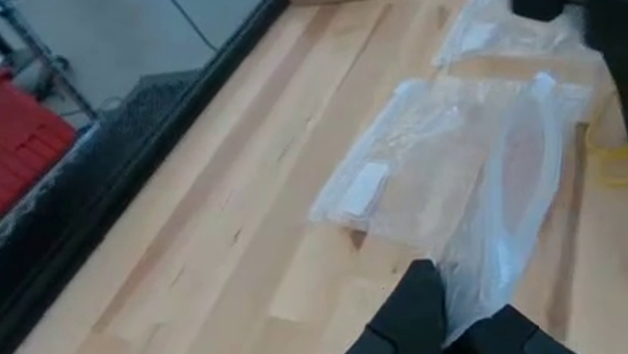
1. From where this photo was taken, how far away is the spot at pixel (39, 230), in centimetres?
77.5 centimetres
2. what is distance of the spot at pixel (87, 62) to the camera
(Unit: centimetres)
291.1 centimetres
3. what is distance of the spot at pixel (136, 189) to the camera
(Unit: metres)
0.477 metres
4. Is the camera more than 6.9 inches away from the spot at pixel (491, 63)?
yes
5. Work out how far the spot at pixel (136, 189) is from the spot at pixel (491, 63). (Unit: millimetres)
321 millimetres
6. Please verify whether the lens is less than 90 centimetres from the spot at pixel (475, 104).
yes
